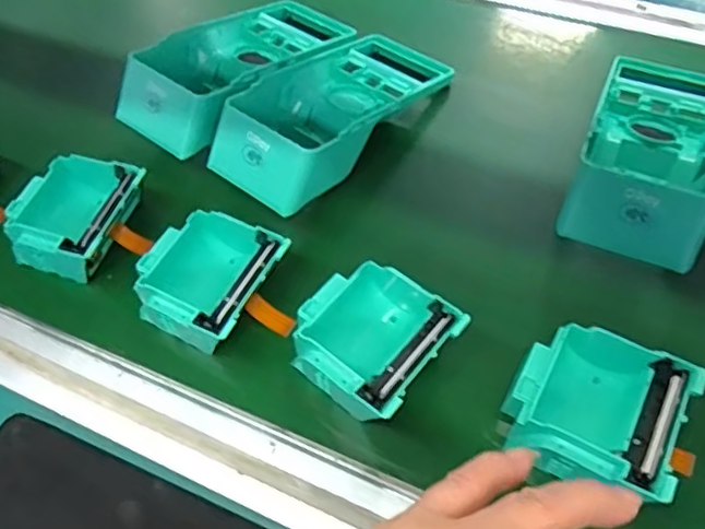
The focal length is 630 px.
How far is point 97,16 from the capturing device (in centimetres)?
76.6

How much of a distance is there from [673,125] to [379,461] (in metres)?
0.302

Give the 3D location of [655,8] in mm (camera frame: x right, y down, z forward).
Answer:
(251, -212, 521)

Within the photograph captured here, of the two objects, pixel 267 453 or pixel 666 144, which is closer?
pixel 267 453

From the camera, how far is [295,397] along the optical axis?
360 mm

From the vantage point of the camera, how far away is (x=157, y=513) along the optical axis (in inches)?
12.47

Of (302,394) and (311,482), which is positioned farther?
(302,394)

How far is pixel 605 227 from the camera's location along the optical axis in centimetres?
37.0

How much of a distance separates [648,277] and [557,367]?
0.376 feet

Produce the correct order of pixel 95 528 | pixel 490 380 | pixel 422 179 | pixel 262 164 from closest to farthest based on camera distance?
pixel 95 528 → pixel 490 380 → pixel 262 164 → pixel 422 179

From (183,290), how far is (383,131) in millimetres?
184

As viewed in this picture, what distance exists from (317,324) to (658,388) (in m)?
0.180

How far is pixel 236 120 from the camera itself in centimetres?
40.6

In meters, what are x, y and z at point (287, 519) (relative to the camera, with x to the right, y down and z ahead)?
(-0.032, 0.126, 0.309)

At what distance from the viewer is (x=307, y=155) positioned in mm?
388

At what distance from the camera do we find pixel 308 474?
0.325 meters

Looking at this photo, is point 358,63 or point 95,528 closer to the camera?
point 95,528

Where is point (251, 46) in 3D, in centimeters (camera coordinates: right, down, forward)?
(-8.1, -17.4, 50.2)

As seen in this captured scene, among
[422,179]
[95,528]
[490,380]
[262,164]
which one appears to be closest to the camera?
[95,528]

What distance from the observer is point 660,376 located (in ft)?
1.051

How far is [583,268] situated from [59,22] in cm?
65.1

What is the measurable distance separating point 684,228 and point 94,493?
0.351 meters

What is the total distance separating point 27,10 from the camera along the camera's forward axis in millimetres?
693
